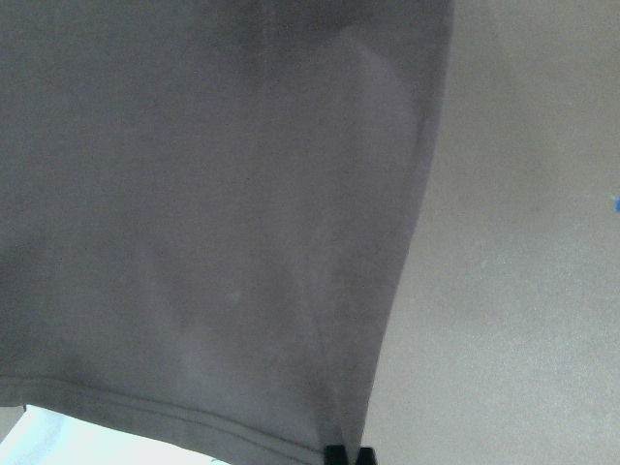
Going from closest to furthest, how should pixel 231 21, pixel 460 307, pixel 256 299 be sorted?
pixel 256 299
pixel 231 21
pixel 460 307

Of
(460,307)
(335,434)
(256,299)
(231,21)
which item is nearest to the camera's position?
(335,434)

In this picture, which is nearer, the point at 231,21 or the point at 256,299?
the point at 256,299

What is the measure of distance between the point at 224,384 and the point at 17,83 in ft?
0.74

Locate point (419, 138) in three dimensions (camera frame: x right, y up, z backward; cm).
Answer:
(6.0, 5.1, -24.6)

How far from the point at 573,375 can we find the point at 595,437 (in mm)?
43

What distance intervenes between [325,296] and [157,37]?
180mm

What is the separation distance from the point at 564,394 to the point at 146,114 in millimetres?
304

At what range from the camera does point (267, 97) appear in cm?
25.5

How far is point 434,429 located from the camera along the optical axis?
0.987 feet

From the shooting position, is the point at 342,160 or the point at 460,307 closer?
the point at 342,160

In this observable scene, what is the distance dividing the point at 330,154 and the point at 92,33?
6.44 inches

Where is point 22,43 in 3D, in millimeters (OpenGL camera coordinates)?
(-177, 116, -274)

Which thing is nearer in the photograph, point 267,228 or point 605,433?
point 267,228

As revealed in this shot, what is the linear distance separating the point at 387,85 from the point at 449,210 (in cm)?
8.2

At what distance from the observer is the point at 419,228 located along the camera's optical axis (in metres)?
0.27

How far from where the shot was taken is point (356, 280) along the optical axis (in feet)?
0.73

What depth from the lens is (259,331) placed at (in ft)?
0.73

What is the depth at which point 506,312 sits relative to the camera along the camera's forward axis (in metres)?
0.27

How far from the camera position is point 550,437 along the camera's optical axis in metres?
0.28

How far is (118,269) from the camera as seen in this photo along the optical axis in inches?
10.19

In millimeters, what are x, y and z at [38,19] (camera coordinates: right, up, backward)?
(-166, 128, -271)

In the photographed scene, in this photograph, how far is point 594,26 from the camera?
8.97 inches
